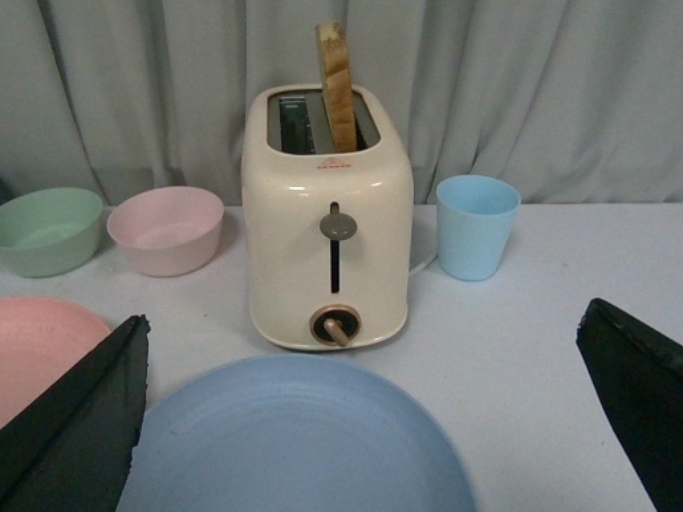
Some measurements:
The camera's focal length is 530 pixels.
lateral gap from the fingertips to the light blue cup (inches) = 6 right
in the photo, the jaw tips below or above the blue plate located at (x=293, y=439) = above
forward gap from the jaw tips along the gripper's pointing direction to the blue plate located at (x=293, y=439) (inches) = 6
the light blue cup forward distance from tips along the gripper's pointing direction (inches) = 12
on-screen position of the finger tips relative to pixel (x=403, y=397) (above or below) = above
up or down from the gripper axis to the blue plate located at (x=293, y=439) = down
